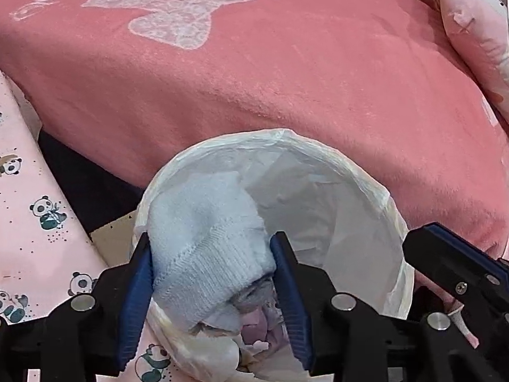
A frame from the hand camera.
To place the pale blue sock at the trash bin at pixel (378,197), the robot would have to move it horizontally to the right in the image.
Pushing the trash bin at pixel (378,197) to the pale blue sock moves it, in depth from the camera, closer
